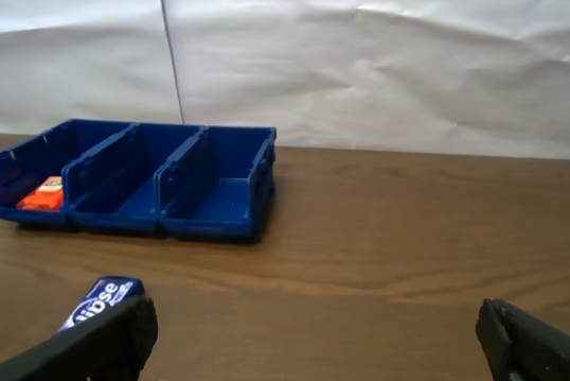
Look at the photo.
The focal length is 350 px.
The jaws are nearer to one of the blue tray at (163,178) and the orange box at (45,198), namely the blue tray.
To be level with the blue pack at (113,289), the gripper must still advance 13.9 cm.
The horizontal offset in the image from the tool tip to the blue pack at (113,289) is 17.5 cm to the left.
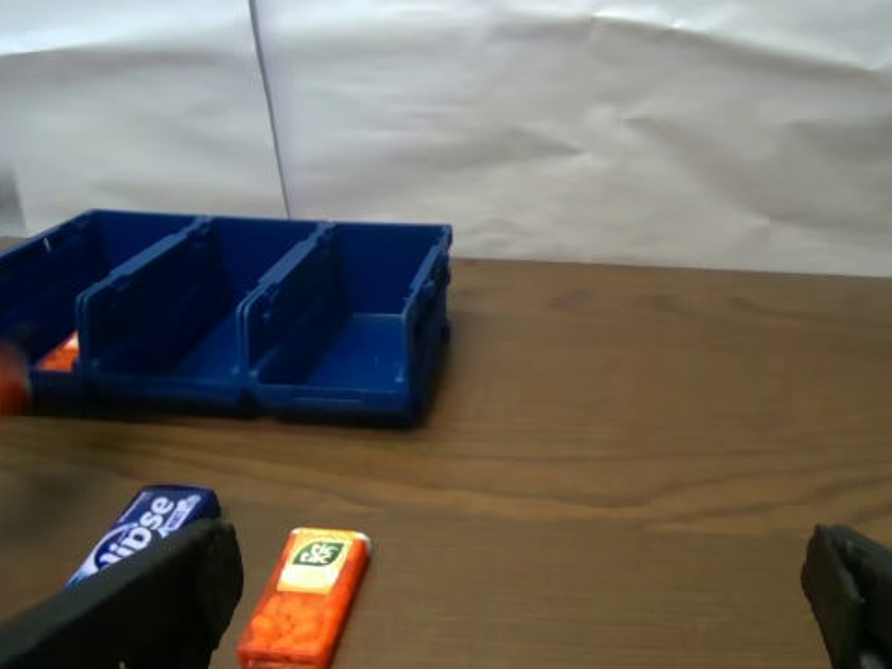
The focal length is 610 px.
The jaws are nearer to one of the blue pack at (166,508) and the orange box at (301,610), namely the orange box.
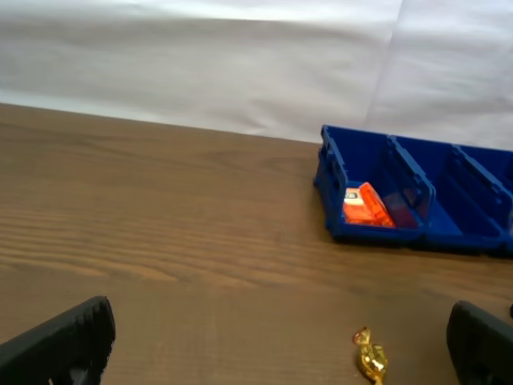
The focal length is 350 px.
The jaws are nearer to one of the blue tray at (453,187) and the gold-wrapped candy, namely the gold-wrapped candy.
